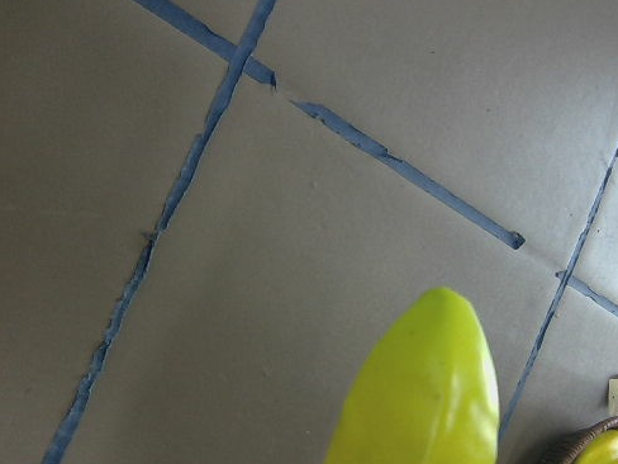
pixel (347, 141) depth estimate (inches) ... 15
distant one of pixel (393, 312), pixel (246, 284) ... pixel (393, 312)
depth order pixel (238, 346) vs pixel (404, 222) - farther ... pixel (404, 222)
